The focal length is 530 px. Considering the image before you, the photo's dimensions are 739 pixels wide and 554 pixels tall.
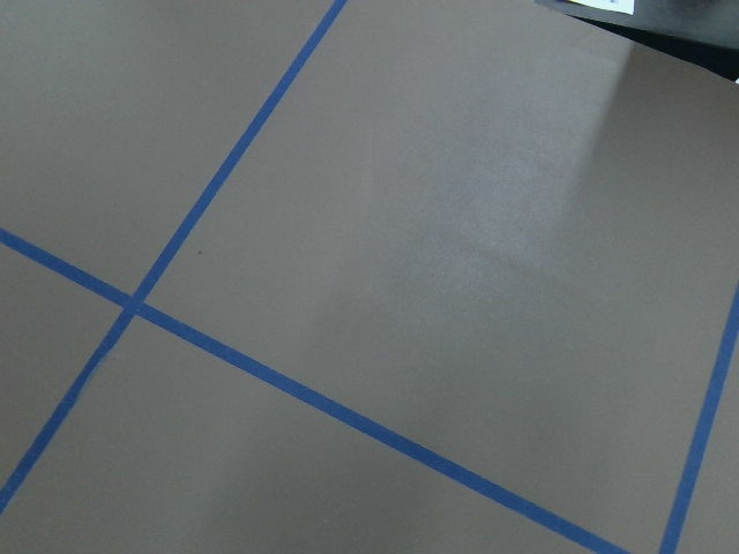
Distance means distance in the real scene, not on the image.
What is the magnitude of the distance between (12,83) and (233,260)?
0.255 meters

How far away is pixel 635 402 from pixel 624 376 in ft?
0.061

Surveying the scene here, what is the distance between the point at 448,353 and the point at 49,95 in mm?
392

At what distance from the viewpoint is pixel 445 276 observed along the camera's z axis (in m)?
0.402

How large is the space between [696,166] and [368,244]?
27.6 centimetres

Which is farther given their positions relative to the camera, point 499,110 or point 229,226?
point 499,110

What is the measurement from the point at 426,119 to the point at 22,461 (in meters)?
0.389

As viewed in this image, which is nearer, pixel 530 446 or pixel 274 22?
pixel 530 446

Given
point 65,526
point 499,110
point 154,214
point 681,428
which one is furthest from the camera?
point 499,110

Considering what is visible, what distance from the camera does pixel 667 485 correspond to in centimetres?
35.8

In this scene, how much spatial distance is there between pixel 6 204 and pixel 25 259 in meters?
0.051

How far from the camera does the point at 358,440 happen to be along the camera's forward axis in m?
0.364

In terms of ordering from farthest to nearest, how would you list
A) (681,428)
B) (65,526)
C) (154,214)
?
1. (154,214)
2. (681,428)
3. (65,526)

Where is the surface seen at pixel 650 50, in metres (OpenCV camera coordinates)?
(0.247, -0.199, 0.471)

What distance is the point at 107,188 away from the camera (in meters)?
0.420

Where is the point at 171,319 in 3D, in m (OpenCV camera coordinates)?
(-0.145, 0.032, 0.388)

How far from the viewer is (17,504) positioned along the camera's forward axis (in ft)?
1.138

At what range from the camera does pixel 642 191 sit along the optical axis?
1.401 feet

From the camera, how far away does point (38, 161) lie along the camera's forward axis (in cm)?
42.7

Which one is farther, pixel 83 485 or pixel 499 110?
pixel 499 110

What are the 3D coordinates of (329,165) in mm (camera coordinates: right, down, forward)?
(-33, -88, 430)

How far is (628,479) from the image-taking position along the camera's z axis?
35.9cm

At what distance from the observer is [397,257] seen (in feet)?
1.333
